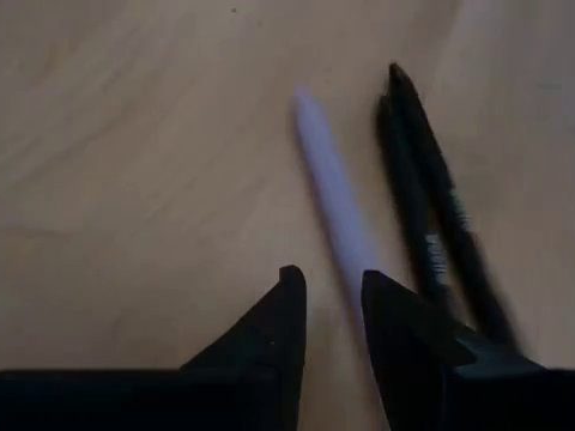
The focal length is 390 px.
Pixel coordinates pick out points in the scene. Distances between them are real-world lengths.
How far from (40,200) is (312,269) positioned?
0.091m

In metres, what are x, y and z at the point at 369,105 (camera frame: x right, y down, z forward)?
(0.036, -0.047, 0.167)

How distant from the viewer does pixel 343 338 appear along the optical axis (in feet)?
0.418

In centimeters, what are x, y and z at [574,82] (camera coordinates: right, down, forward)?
(15.4, -7.2, 20.4)

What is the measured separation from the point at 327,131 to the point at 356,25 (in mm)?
65

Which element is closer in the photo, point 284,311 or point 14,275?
point 284,311

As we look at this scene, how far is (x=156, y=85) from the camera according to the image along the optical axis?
0.488ft

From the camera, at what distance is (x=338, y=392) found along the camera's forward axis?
0.121 metres

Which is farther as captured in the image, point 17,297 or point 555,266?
point 555,266

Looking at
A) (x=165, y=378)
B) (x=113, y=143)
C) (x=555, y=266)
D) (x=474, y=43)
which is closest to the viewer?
(x=165, y=378)

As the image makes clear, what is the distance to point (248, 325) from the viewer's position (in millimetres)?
71

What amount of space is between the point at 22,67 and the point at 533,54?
0.239 meters

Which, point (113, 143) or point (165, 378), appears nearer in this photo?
point (165, 378)

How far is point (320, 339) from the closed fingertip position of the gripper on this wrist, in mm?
26

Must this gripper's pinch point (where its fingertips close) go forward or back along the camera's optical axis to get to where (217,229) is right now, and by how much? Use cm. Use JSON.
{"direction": "forward", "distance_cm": 2.3}

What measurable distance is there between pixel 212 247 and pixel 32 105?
80 millimetres

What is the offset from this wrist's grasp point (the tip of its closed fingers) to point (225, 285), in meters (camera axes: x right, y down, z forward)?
(-0.033, 0.003, 0.017)

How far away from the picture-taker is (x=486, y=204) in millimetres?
161

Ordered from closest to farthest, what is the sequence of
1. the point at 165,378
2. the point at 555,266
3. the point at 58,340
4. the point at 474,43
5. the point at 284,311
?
the point at 165,378
the point at 284,311
the point at 58,340
the point at 555,266
the point at 474,43

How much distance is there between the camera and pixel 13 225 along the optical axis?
119mm

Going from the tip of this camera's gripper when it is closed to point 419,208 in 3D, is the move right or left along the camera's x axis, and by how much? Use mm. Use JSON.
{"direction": "right", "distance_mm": 37}

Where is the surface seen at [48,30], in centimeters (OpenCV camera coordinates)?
(-9.1, -7.0, 14.8)

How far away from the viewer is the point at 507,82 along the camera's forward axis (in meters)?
0.192

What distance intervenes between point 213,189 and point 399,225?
70 millimetres

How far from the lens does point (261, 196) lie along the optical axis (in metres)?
0.140

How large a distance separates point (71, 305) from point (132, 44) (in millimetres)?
102

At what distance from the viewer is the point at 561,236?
0.534 ft
